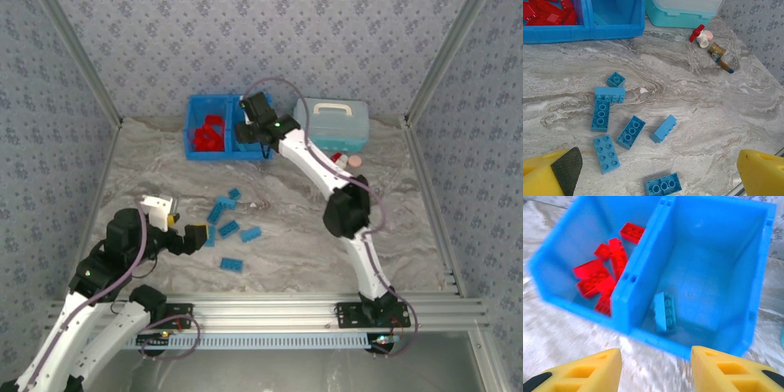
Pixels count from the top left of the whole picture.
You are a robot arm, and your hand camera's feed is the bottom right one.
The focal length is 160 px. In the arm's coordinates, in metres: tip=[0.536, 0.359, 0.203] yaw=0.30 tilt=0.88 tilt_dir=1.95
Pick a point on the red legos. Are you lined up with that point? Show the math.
Red legos: at (604, 279)
Going straight down, the gripper lands at: (667, 362)
Error right in the image ~ -0.106 m
Error up in the image ~ 0.142 m
Image right, in the arm's axes = (cos(yaw), sin(yaw)) = (cos(0.30), sin(0.30)) = (0.955, 0.296)
Image up, in the arm's axes = (-sin(yaw), cos(yaw)) = (-0.296, 0.955)
Move = error right * image right + error up * image up = -0.106 * (0.955, 0.296) + 0.142 * (-0.296, 0.955) = (-0.143, 0.104) m
Target = tip + move = (0.536, 0.359) + (-0.143, 0.104) = (0.393, 0.463) m
Distance to move = sqrt((-0.143)**2 + 0.104**2) = 0.177 m
Lined up (within 0.02 m)? 0.177 >= 0.02, so no
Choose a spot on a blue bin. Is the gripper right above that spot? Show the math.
Blue bin: at (753, 318)
Going straight down, the gripper lands at: (667, 362)
Error right in the image ~ 0.099 m
Error up in the image ~ 0.037 m
Image right, in the arm's axes = (cos(yaw), sin(yaw)) = (cos(0.30), sin(0.30)) = (0.955, 0.296)
Image up, in the arm's axes = (-sin(yaw), cos(yaw)) = (-0.296, 0.955)
Move = error right * image right + error up * image up = 0.099 * (0.955, 0.296) + 0.037 * (-0.296, 0.955) = (0.084, 0.065) m
Target = tip + move = (0.536, 0.359) + (0.084, 0.065) = (0.620, 0.424) m
Distance to move = sqrt(0.084**2 + 0.065**2) = 0.106 m
Lined up (within 0.02 m)? 0.106 >= 0.02, so no
